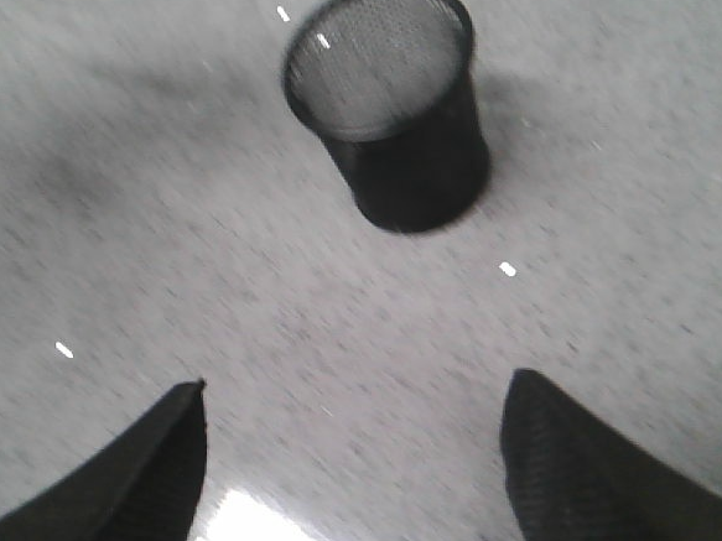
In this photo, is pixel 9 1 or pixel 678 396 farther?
pixel 9 1

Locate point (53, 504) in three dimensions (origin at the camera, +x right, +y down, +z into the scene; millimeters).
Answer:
(-38, 29, 76)

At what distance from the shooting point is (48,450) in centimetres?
35.2

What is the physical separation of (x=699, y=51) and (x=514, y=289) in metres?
0.172

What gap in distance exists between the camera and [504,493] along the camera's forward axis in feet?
0.899

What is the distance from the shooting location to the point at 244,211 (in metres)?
0.383

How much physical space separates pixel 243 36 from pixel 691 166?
317 millimetres

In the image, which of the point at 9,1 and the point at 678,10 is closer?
the point at 678,10

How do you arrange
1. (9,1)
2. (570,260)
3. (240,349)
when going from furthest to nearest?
(9,1) → (240,349) → (570,260)

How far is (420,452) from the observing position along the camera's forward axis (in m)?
0.291

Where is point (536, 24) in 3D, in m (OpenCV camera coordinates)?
(0.109, -0.153, 0.377)

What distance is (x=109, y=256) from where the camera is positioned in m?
0.399

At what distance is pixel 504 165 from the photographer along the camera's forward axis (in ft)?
1.124

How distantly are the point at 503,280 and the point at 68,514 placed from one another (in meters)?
0.266

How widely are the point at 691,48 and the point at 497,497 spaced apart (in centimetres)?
26.4

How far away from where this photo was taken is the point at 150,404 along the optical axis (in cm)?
34.5

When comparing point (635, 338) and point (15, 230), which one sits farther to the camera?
point (15, 230)

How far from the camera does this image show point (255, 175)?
39.3cm

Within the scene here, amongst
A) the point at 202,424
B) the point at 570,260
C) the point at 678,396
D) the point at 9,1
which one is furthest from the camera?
the point at 9,1

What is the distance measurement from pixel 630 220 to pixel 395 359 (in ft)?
0.453

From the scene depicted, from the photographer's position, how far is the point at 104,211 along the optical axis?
0.418 meters

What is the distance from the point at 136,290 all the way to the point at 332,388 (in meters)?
0.149

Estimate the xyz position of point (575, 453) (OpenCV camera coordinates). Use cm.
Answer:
(2.9, 2.5, 8.4)
